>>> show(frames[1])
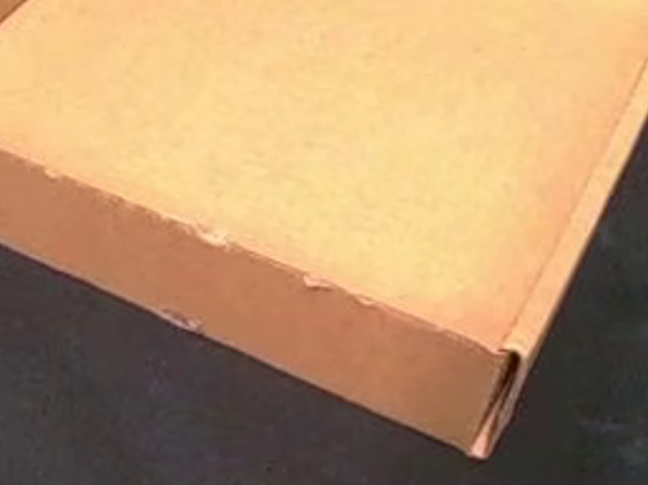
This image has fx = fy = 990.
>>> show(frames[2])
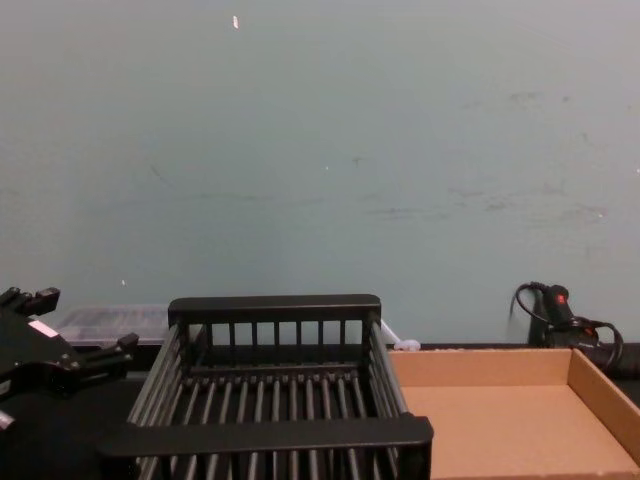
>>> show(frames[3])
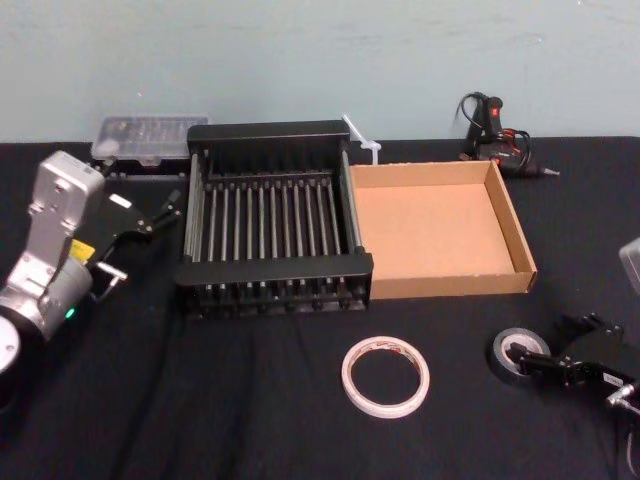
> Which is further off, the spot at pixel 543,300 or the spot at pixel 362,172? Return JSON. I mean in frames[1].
{"estimate": "spot at pixel 362,172"}
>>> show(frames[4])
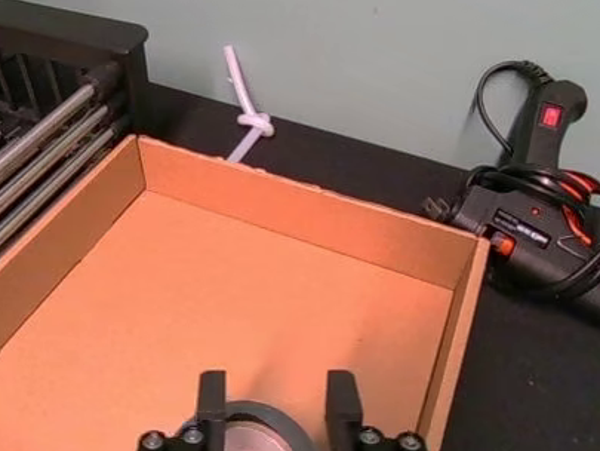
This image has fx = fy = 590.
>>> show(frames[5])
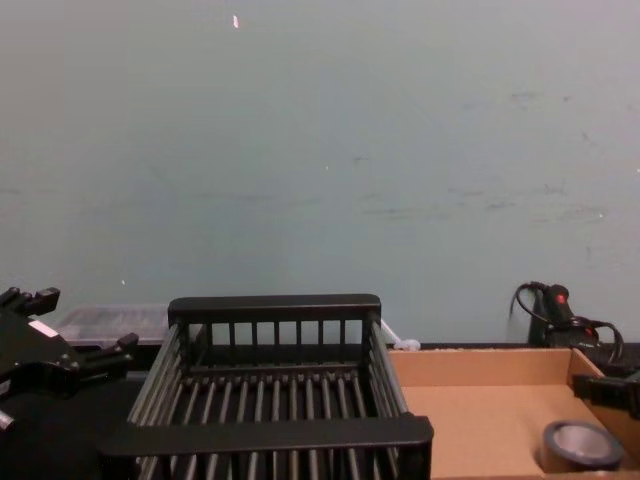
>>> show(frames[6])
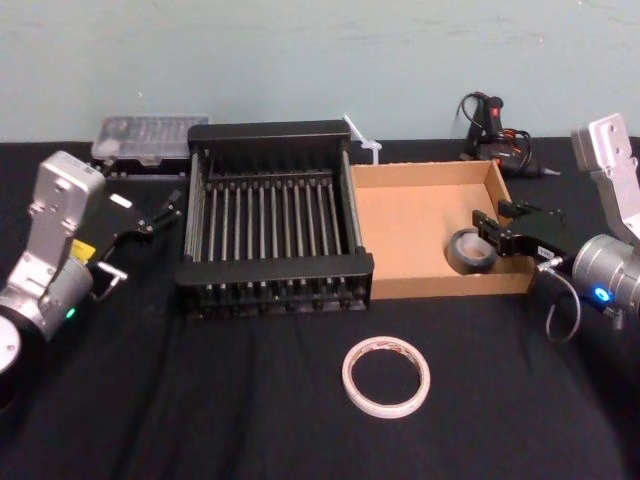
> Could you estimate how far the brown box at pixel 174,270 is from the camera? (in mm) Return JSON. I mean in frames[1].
{"estimate_mm": 228}
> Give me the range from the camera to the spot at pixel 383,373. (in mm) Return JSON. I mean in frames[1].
{"estimate_mm": 217}
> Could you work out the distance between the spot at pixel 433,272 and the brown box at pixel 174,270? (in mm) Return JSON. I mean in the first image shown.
{"estimate_mm": 70}
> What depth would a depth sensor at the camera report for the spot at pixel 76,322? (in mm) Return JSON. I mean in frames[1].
{"estimate_mm": 242}
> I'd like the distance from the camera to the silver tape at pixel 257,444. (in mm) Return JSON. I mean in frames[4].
{"estimate_mm": 232}
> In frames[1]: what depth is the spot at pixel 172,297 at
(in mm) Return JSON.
{"estimate_mm": 236}
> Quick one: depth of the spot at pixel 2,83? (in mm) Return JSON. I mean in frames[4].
{"estimate_mm": 357}
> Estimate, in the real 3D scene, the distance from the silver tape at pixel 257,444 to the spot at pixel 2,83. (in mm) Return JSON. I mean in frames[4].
{"estimate_mm": 278}
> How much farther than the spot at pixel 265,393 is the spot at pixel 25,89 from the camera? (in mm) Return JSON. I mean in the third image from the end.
{"estimate_mm": 126}
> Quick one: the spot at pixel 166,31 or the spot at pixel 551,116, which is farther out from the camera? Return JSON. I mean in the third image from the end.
{"estimate": "spot at pixel 166,31"}
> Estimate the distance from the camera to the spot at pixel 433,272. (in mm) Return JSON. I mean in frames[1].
{"estimate_mm": 259}
